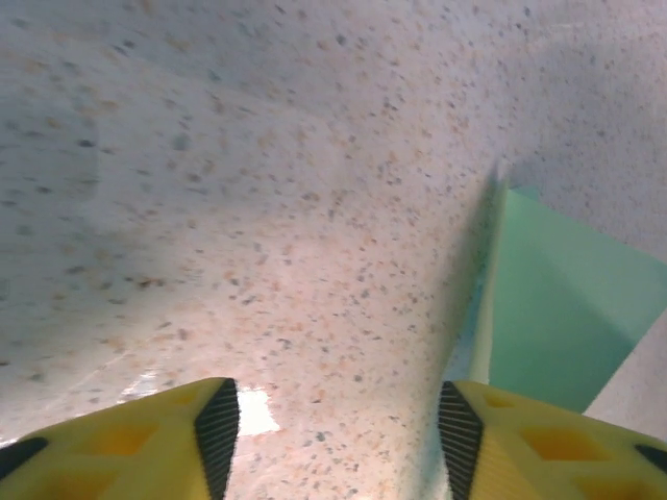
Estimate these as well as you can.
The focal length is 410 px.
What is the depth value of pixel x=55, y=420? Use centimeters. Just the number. 10.2
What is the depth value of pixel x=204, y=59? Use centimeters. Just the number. 10.8
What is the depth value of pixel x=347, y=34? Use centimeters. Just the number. 13.2
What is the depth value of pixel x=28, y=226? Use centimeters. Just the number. 9.2
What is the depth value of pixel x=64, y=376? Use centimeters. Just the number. 10.2
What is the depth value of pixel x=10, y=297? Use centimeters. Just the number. 9.3
